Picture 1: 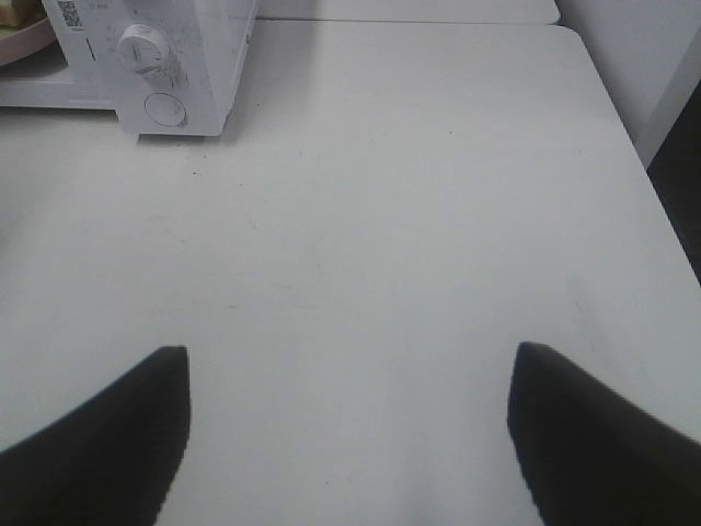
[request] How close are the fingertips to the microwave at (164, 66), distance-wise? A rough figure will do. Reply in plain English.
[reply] The microwave at (164, 66) sits 409 mm from the gripper's fingertips.
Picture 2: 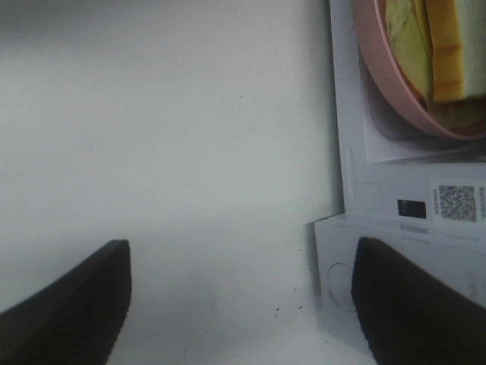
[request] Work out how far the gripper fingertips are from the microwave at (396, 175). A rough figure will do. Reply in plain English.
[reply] The gap between the jaw tips and the microwave at (396, 175) is about 162 mm.
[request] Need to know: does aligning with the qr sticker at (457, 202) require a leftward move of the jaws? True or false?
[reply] False.
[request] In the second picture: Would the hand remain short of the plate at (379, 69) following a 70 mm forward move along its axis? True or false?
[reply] True.
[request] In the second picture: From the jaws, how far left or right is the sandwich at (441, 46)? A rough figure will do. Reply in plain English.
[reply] Compared with the fingertips, the sandwich at (441, 46) sits off to the side by 143 mm right.
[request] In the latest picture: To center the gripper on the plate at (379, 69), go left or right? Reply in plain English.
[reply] The side of the gripper that the plate at (379, 69) is on is the right.
